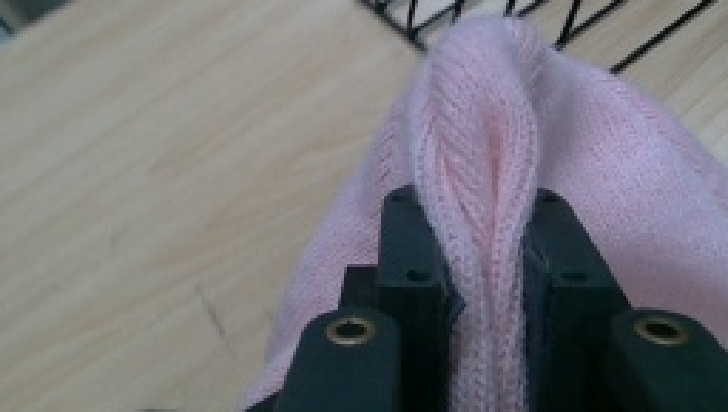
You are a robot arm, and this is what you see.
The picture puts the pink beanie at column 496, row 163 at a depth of ten centimetres.
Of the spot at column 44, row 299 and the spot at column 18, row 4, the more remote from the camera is the spot at column 18, row 4.
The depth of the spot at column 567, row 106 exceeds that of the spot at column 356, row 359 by seven centimetres.
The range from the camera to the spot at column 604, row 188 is thirteen centimetres.
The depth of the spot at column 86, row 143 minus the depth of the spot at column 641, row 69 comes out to seven centimetres.
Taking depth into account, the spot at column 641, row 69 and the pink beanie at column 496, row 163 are twenty-two centimetres apart.
